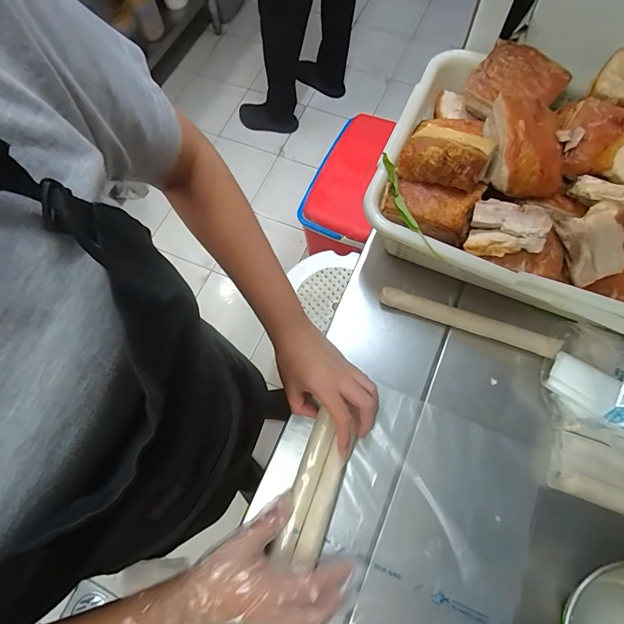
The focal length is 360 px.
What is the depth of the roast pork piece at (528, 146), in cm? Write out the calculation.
Edges: (522, 98), (522, 199)
Physical size ~ 11.2 cm
Size in the image = 199 - 98 = 101 px
Depth = focal length * physical size / size in the image = 360 * 11.2 / 101 = 39.9 cm
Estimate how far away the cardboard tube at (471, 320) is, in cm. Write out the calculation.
Edges: (379, 295), (559, 351)
Physical size ~ 24.5 cm
Size in the image = sqrt((559 - 379)**2 + (351 - 295)**2) = 189 px
Depth = focal length * physical size / size in the image = 360 * 24.5 / 189 = 46.7 cm
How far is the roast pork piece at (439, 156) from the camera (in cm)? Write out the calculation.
Edges: (404, 144), (486, 172)
Physical size ~ 9.7 cm
Size in the image = sqrt((486 - 404)**2 + (172 - 144)**2) = 87 px
Depth = focal length * physical size / size in the image = 360 * 9.7 / 87 = 40.1 cm
